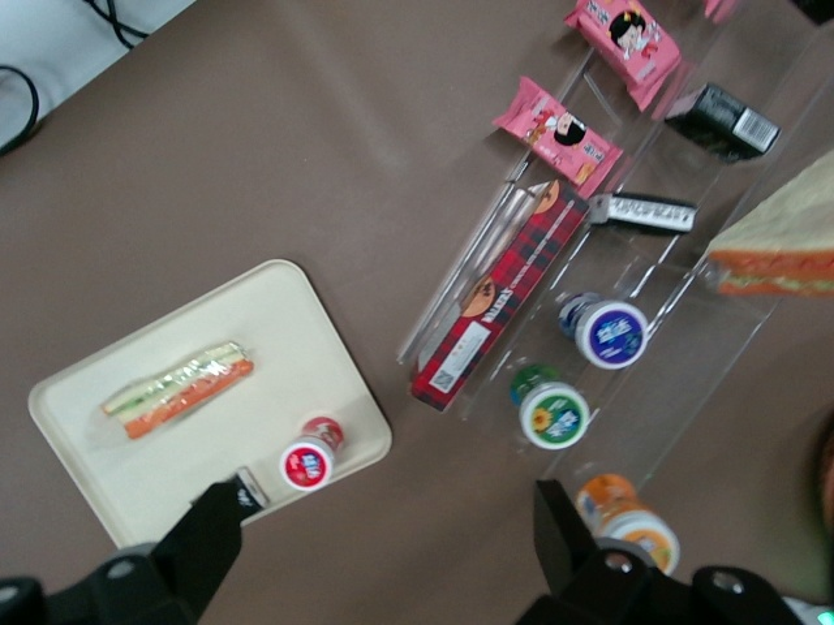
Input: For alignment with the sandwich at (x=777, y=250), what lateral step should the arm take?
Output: I'd say 25.7cm to the right.
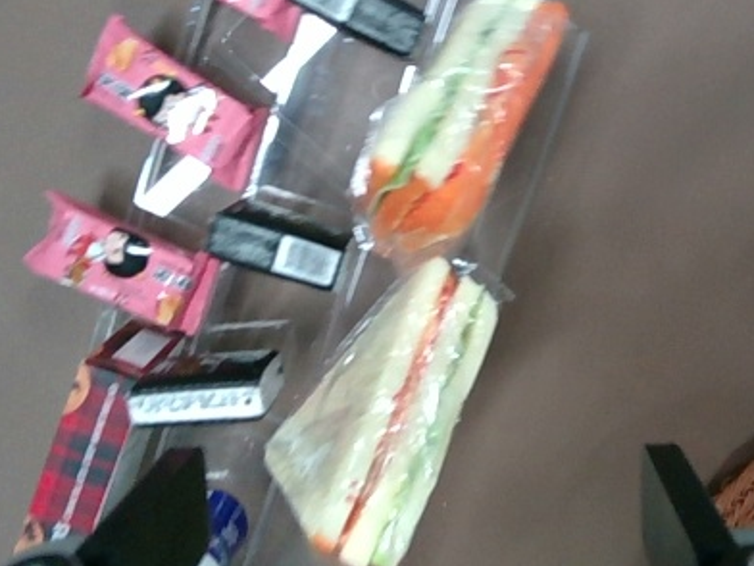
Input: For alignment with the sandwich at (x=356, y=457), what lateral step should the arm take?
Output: I'd say 4.3cm to the left.
